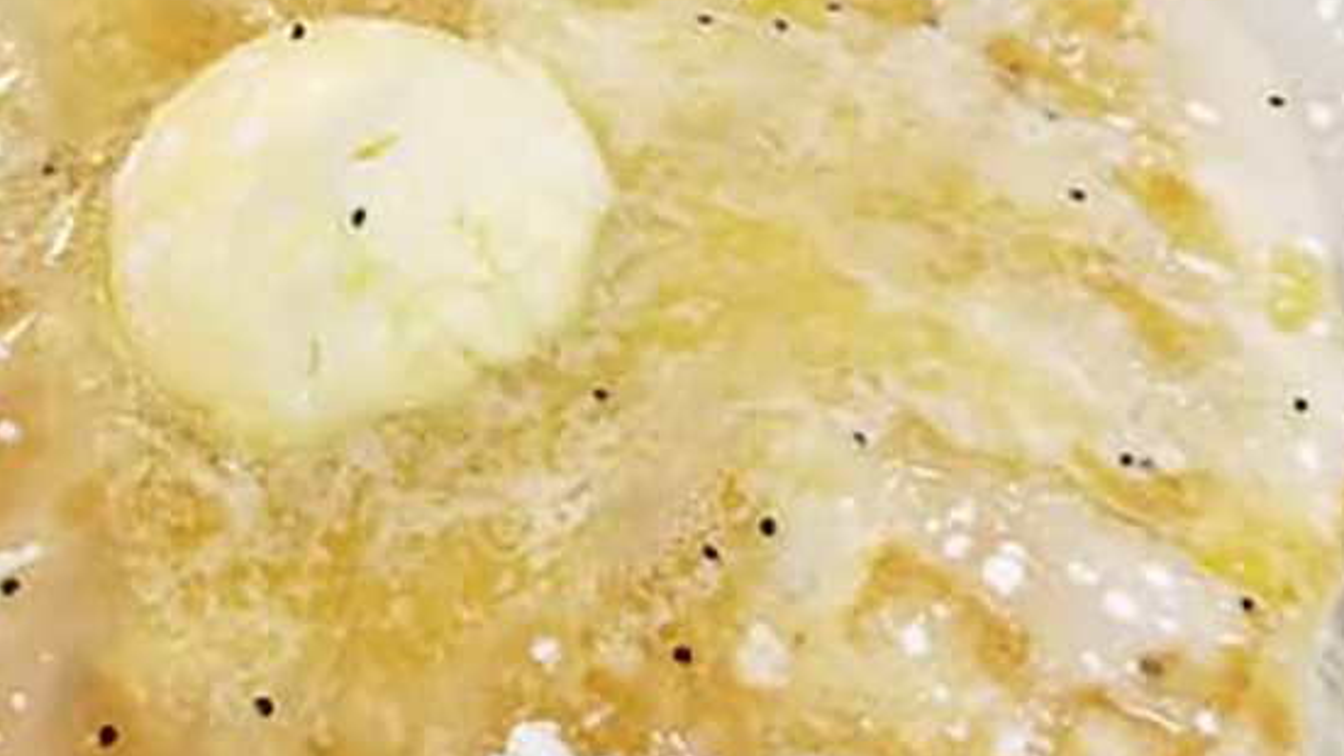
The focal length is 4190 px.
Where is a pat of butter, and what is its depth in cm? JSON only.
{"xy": [350, 225], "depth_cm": 30.6}
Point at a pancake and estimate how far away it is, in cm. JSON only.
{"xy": [250, 510], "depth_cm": 30.6}
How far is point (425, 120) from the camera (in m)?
0.311
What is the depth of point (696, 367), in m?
0.314
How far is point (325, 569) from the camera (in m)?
0.303
